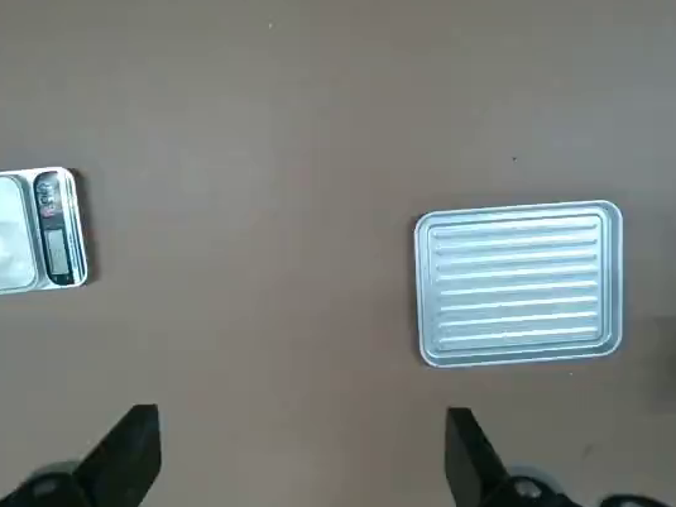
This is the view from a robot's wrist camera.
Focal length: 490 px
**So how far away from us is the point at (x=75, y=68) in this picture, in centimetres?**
About 58.9 centimetres

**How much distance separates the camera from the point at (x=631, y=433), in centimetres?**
About 64.8 centimetres

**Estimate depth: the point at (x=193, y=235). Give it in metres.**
About 0.614 metres

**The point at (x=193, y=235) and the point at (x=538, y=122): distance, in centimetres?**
About 44.9 centimetres

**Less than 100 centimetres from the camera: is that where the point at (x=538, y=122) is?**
Yes

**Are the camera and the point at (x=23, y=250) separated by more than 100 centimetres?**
No

